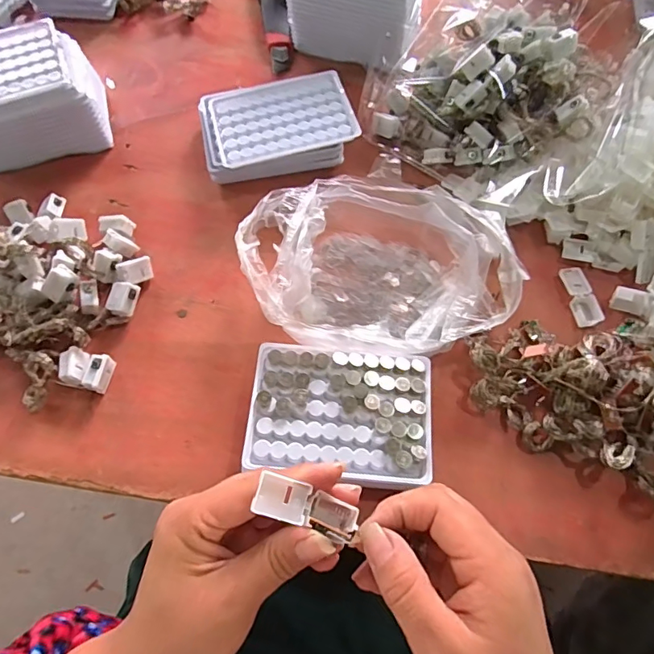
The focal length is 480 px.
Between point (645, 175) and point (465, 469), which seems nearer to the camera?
point (465, 469)

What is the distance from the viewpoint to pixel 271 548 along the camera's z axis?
23.2cm

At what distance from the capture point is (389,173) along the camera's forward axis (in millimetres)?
397

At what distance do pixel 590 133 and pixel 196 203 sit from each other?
0.365m

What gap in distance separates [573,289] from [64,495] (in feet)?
2.819

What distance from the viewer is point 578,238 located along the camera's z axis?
443 millimetres

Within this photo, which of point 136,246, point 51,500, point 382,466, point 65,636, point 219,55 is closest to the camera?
point 65,636

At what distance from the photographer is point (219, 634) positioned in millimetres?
222

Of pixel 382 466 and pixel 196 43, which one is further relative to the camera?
pixel 196 43

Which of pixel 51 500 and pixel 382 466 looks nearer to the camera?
pixel 382 466

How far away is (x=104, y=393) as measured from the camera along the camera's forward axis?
0.377 metres

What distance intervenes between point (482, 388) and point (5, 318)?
374mm

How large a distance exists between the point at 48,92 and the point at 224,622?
443 mm

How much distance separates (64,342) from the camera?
379 millimetres

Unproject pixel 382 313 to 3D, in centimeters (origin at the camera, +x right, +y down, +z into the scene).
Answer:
(4.7, -1.1, 40.6)

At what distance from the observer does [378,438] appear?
337mm

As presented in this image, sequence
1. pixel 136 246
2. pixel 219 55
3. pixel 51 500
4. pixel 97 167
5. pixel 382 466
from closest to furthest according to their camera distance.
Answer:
pixel 382 466, pixel 136 246, pixel 97 167, pixel 219 55, pixel 51 500

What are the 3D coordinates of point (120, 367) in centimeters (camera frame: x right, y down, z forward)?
(-16.7, 3.3, 38.7)

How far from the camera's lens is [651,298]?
0.402 meters

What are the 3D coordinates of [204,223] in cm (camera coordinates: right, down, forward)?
(-11.4, -9.7, 44.7)

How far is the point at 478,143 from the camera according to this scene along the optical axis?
45.5 cm

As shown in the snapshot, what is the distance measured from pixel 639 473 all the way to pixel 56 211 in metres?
0.522

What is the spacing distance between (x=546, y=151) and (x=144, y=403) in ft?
1.363
